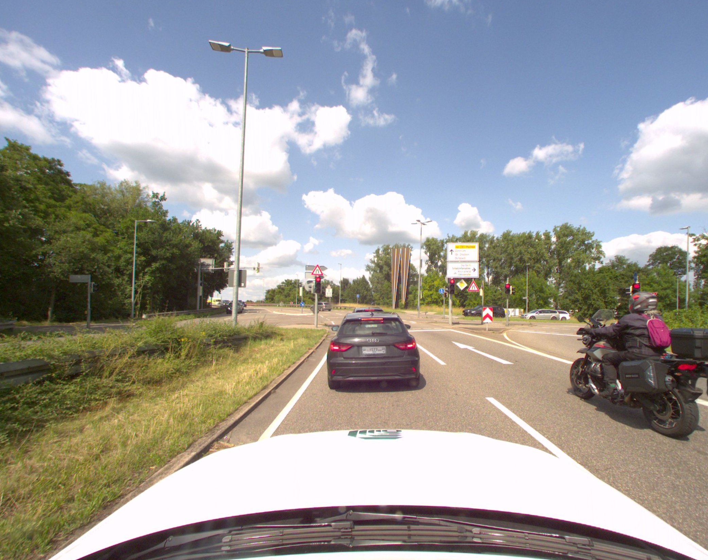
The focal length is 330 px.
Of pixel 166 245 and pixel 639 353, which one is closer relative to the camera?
pixel 639 353

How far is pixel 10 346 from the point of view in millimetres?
4249

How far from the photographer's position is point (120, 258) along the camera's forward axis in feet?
108

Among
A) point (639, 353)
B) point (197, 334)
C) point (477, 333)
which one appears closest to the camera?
point (639, 353)

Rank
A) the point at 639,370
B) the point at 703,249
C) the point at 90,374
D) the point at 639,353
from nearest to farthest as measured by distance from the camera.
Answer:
1. the point at 639,370
2. the point at 639,353
3. the point at 90,374
4. the point at 703,249

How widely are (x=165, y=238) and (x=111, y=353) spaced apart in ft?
103

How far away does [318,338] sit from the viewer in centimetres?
1423

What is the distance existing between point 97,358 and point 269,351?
516 centimetres

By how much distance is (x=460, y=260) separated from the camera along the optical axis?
23.3m

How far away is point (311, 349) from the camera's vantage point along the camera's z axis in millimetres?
11231

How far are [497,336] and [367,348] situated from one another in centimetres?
1100

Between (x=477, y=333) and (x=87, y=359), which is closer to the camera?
(x=87, y=359)

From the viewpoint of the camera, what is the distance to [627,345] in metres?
4.11

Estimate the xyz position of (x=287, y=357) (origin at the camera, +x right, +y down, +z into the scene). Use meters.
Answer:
(-1.74, 2.05, 8.68)

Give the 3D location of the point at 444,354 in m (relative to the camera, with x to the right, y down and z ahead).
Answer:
(2.77, 2.24, 9.70)

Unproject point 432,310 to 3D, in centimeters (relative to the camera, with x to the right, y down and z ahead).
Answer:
(1364, 521, 5542)

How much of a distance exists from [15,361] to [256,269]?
3684 centimetres

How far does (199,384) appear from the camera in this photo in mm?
5624

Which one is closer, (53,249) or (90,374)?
(90,374)

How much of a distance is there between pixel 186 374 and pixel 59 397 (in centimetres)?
223

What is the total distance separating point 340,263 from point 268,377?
54850 millimetres

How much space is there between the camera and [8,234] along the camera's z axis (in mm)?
16401

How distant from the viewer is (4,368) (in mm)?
3846
